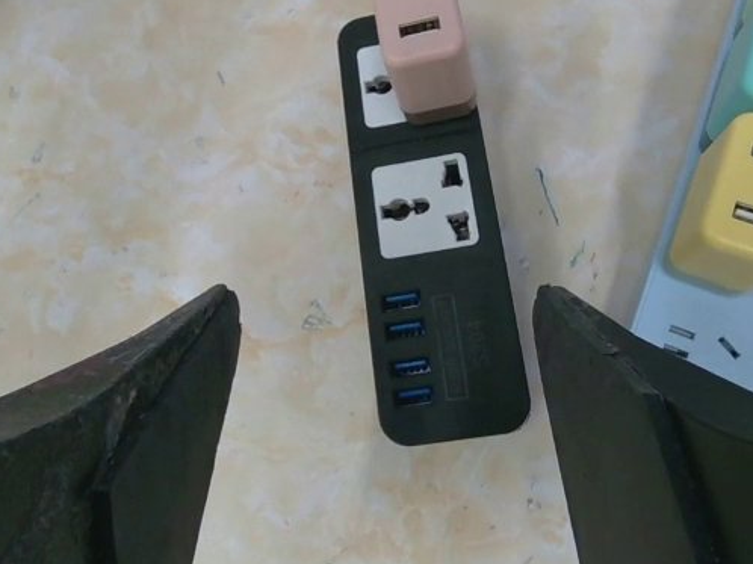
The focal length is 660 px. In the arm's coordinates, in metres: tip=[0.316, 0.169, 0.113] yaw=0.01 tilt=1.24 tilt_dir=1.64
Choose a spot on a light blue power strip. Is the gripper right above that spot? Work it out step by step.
Light blue power strip: pixel (722, 328)
Spot straight below the gripper: (430, 345)
Gap right in the picture ≈ 0.091 m
Gap up in the picture ≈ 0.003 m
Picture right, in the arm's axes = (cos(yaw), sin(yaw)) = (cos(0.01), sin(0.01)) = (1.000, 0.010)
Picture up, in the arm's axes = (-sin(yaw), cos(yaw)) = (-0.010, 1.000)
Move = gap right · picture right + gap up · picture up = 0.091 · (1.000, 0.010) + 0.003 · (-0.010, 1.000) = (0.091, 0.004) m
Target = tip + move = (0.316, 0.169) + (0.091, 0.004) = (0.407, 0.173) m
Distance to move = √(0.091² + 0.004²) = 0.091 m
Lined up (within 0.02 m)? 0.091 ≥ 0.02, so no
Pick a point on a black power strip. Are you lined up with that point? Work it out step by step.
Black power strip: pixel (449, 378)
Spot straight below the gripper: (430, 345)
Gap right in the picture ≈ 0.006 m
Gap up in the picture ≈ -0.010 m
Picture right, in the arm's axes = (cos(yaw), sin(yaw)) = (cos(0.01), sin(0.01)) = (1.000, 0.010)
Picture up, in the arm's axes = (-sin(yaw), cos(yaw)) = (-0.010, 1.000)
Move = gap right · picture right + gap up · picture up = 0.006 · (1.000, 0.010) + (-0.010) · (-0.010, 1.000) = (0.006, -0.010) m
Target = tip + move = (0.316, 0.169) + (0.006, -0.010) = (0.322, 0.159) m
Distance to move = √(0.006² + (-0.010)²) = 0.012 m
Lined up (within 0.02 m)? 0.012 < 0.02, so yes
